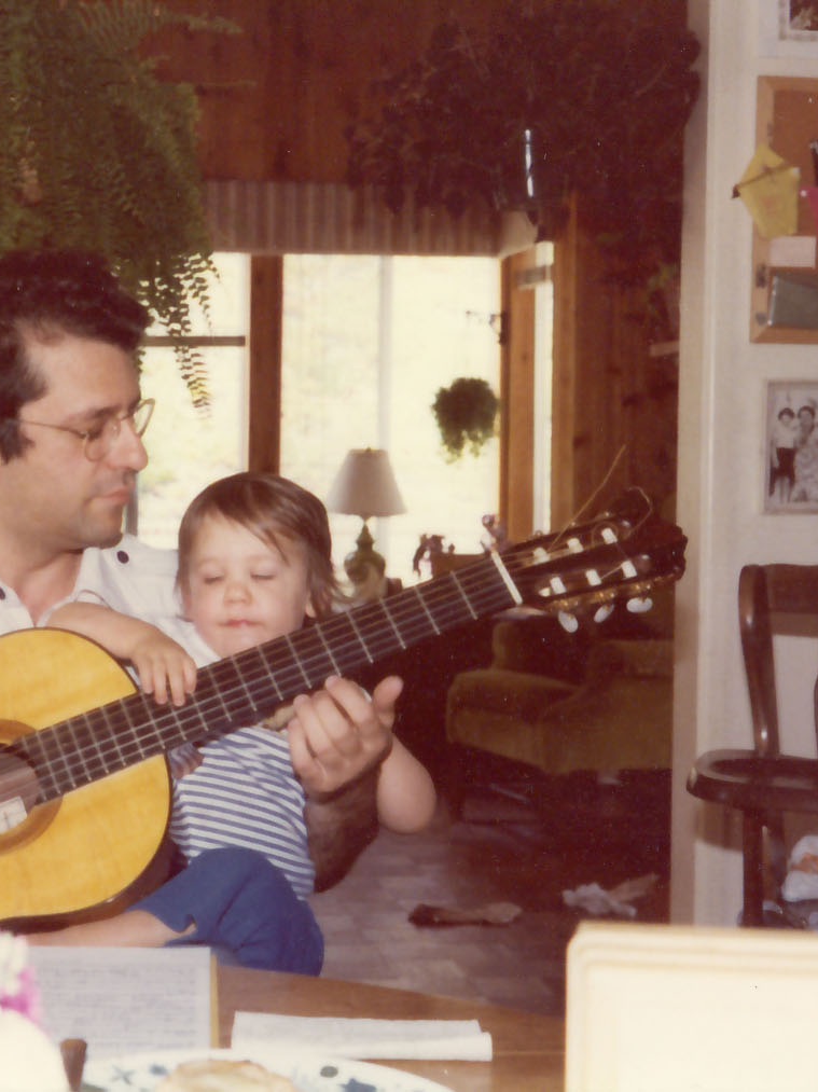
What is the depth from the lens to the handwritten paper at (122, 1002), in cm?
95.2
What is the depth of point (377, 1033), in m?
0.909
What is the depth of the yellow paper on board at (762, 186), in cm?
264.1
